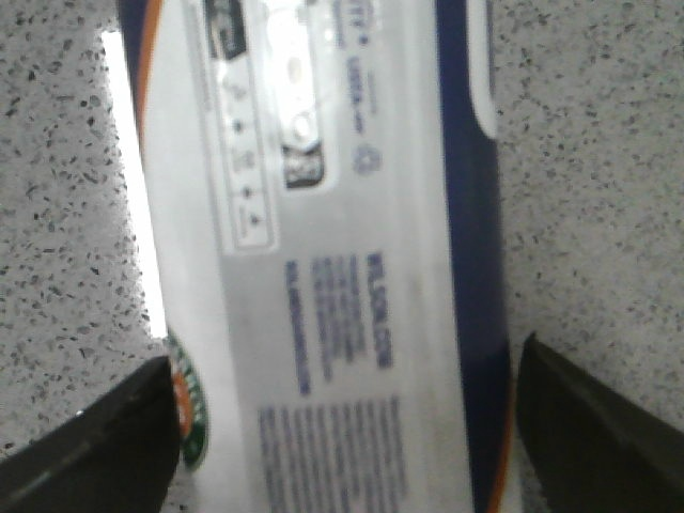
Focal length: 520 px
> What distance is pixel (467, 271) from the camera at? Use a full sentence.
From the lens, pixel (467, 271) is about 0.084 m away.
> Does pixel (561, 239) lie farther from the camera than pixel (295, 111)? (Y/N)
Y.
> What is the distance between the camera and pixel (488, 457)? Use a full sentence.
From where the picture was taken, pixel (488, 457) is about 0.090 m away.
> Checking: how far is pixel (459, 320) from my camera right now? Use a full sentence.
The distance from the camera to pixel (459, 320) comes out to 0.084 m.
> Camera distance of pixel (58, 437)? Use a full sentence.
From the lens, pixel (58, 437) is about 0.081 m away.
